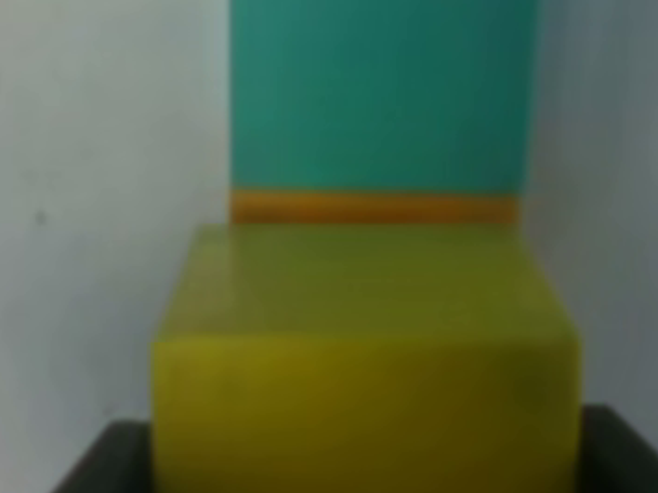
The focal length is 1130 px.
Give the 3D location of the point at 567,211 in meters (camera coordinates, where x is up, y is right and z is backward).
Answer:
(0.006, 0.040, -0.193)

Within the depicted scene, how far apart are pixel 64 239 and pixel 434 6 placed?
7.3 centimetres

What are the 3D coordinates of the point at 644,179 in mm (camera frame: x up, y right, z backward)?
(11, 53, -192)

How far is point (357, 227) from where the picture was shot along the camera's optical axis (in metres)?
0.172

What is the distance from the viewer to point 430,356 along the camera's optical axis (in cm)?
12.9

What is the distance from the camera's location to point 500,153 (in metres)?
0.171

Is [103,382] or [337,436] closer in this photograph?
[337,436]

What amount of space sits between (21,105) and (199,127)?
2.8cm

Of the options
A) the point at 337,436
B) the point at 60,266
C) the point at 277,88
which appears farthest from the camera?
the point at 60,266

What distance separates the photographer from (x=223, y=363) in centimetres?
12.7

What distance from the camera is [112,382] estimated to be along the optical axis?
0.198 m

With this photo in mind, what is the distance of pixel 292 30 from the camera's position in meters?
0.161

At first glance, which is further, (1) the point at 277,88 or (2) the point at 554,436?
(1) the point at 277,88

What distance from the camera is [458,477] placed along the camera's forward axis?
5.18 inches

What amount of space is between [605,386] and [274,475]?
0.094 metres

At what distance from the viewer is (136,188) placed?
7.32 inches

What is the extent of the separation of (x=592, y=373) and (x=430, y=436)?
0.268 ft

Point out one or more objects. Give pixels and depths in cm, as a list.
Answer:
- yellow cube [365,453]: 13.0 cm
- orange cube [372,205]: 17.0 cm
- teal cube [383,26]: 16.1 cm
